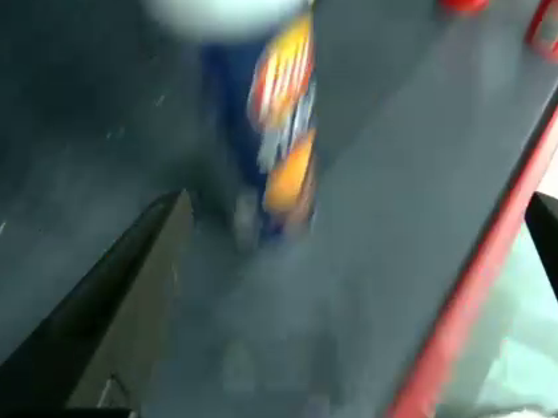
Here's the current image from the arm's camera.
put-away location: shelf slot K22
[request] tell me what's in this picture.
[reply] a blurry view of a dark blue container with a white top and a bright orange, yellow and red design, on a dark grey surface with a red edge, with gripper fingers at the sides and some red things in the top corner.
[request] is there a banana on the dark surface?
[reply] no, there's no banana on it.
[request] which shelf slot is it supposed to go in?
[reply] it should go in shelf slot K22.
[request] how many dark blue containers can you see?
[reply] just one
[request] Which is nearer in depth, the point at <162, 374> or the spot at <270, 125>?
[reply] The spot at <270, 125> is the nearer one.
